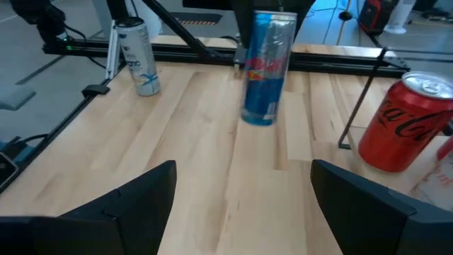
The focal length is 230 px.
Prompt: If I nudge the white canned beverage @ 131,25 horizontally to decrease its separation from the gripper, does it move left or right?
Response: Right

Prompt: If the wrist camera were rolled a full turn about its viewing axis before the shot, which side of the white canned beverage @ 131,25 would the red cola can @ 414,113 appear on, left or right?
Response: Right

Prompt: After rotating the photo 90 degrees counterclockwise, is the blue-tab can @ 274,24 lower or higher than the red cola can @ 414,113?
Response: Lower

